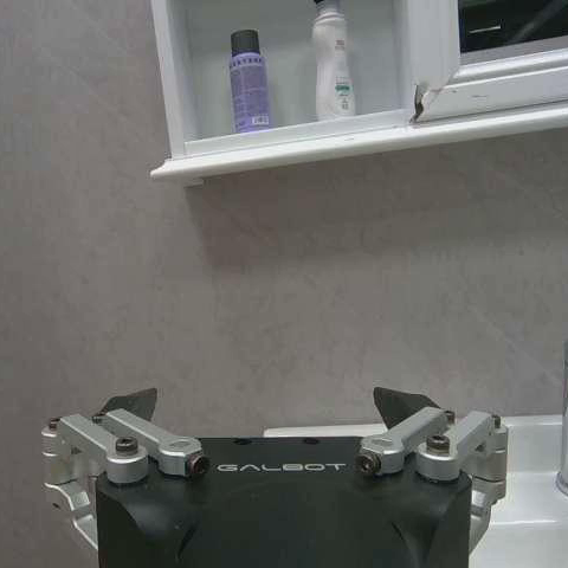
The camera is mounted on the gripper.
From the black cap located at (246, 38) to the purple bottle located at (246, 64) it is thirty-one millimetres.
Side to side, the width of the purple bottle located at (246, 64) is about forty-four millimetres.
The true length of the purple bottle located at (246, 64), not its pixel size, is one hundred twenty millimetres.
